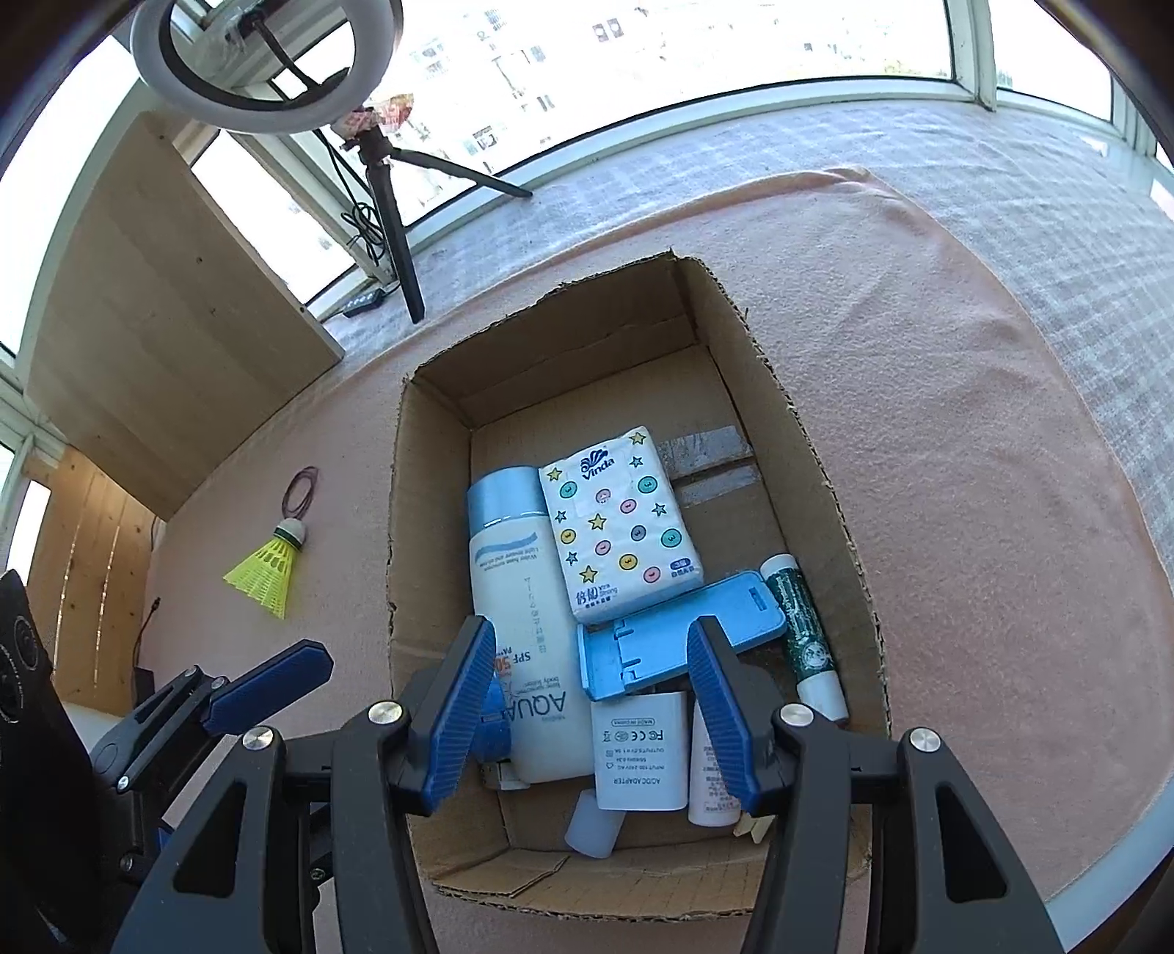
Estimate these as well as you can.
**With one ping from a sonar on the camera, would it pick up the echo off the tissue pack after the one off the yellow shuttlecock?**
No

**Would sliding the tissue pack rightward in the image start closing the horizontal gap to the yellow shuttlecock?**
No

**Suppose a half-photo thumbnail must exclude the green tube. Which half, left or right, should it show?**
Left

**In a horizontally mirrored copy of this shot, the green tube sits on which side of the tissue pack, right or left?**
Left

